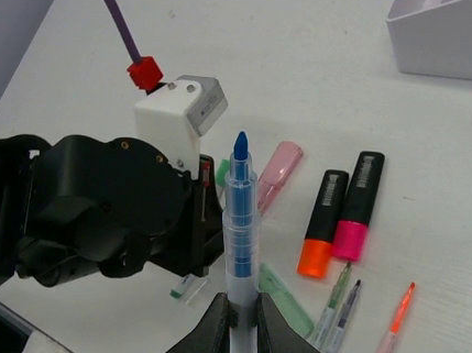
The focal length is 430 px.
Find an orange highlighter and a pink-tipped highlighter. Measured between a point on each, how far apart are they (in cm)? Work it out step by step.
Orange highlighter: pixel (314, 262), depth: about 38.8 cm
Pink-tipped highlighter: pixel (358, 205), depth: about 38.7 cm
Gap across the image: about 6.4 cm
Depth gap = 38.8 - 38.7 = 0.1 cm
Straight-line distance = sqrt(gap across the image^2 + depth gap^2) = sqrt(6.4^2 + 0.1^2) = 6.4 cm
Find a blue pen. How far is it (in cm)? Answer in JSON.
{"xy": [241, 221], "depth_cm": 11.4}
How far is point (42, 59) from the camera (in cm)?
71.6
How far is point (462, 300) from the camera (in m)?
0.341
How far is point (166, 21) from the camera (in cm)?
60.8
